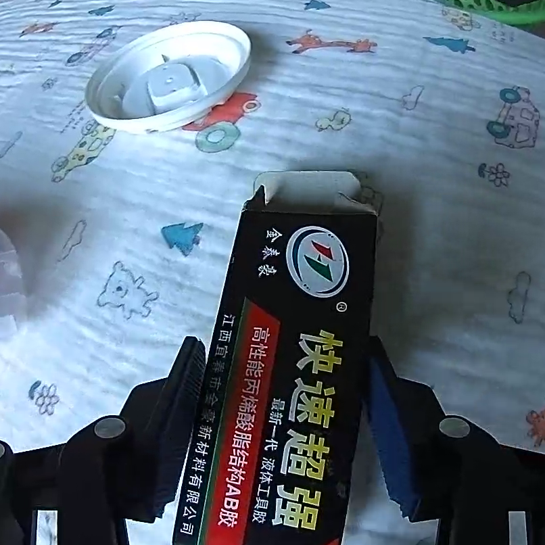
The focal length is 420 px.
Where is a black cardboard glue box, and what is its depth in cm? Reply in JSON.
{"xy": [266, 478], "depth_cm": 9.0}
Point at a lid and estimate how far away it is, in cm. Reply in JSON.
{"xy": [176, 72], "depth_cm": 21.9}
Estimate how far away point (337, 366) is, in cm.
10.6
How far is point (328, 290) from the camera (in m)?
0.12
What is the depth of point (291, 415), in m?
0.10
